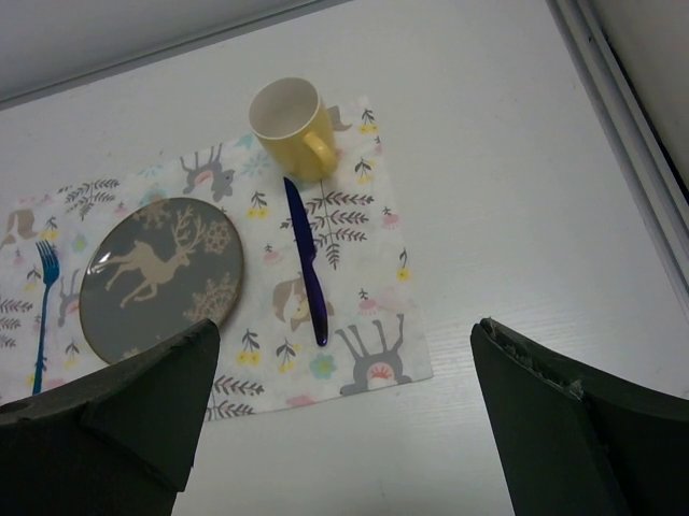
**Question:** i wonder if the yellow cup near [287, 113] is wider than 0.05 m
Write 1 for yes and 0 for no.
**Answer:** 1

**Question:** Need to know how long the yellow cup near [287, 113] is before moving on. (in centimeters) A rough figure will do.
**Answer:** 11

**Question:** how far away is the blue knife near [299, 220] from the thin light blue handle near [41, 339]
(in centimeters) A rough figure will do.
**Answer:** 35

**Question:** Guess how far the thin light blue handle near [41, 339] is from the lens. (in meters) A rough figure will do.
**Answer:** 0.51

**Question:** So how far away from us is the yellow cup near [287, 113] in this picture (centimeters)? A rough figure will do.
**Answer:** 47

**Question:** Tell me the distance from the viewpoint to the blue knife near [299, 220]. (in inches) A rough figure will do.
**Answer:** 19

